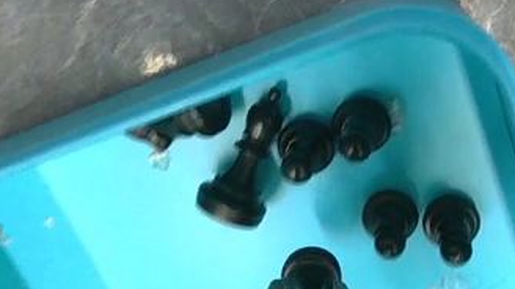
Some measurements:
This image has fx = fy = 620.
Image-space vertical direction of the black pawn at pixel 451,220 relative to the blue tray at pixel 54,272: up or down?
a: up b: down
=> a: up
In the camera view, which way is the black pawn from the blue tray at pixel 54,272: left or right?
a: left b: right
=> b: right
Does the black pawn exceed the width that fits between gripper fingers opened to 3 cm?
a: No b: Yes
=> a: No
